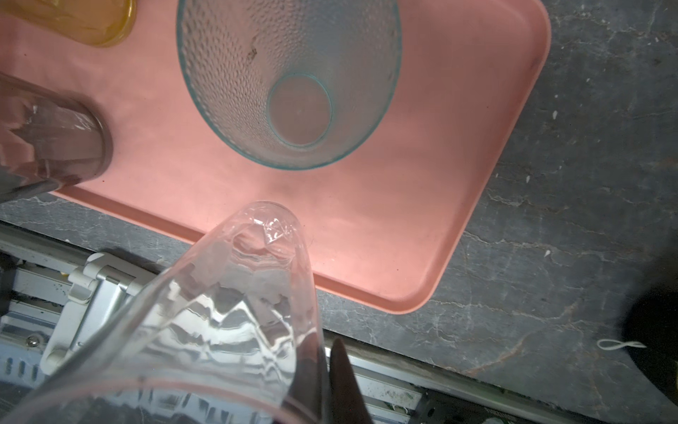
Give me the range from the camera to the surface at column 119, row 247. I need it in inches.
approximately 8.2 inches

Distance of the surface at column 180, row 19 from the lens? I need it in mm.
approximately 79 millimetres

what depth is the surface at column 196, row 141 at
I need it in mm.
approximately 194 millimetres

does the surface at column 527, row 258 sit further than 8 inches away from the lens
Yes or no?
yes

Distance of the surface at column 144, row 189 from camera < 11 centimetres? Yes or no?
no

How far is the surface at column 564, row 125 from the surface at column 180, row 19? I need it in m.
approximately 0.304 metres

